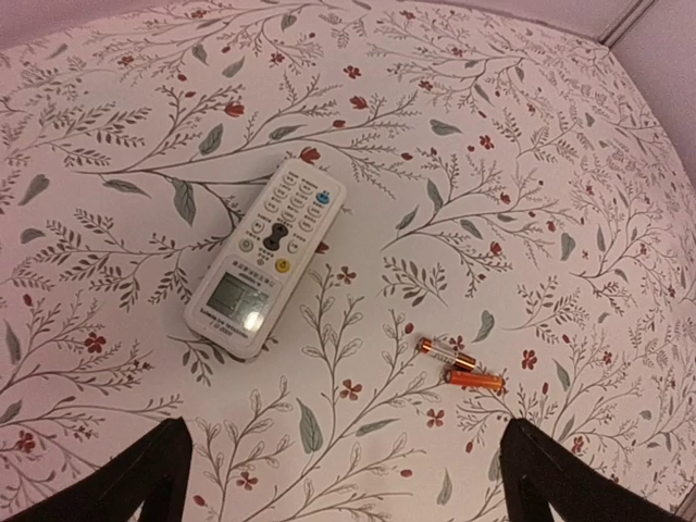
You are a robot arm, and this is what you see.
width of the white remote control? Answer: 0.048 m.
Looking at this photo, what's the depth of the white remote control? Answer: 0.206 m.
